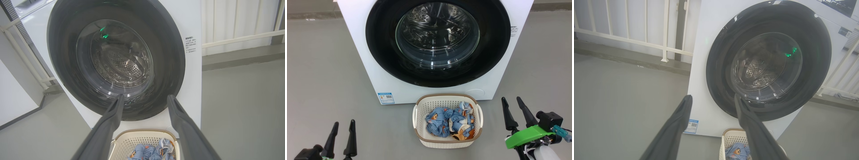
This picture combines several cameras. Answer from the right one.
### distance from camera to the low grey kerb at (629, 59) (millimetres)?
Roughly 1148 millimetres.

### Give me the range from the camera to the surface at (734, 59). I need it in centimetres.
That's 42.8 centimetres.

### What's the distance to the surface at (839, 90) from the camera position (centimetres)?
It's 157.9 centimetres away.

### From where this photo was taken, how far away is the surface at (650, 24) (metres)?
Estimated at 1.116 metres.

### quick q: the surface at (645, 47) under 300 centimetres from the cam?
yes

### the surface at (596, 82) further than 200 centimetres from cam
no

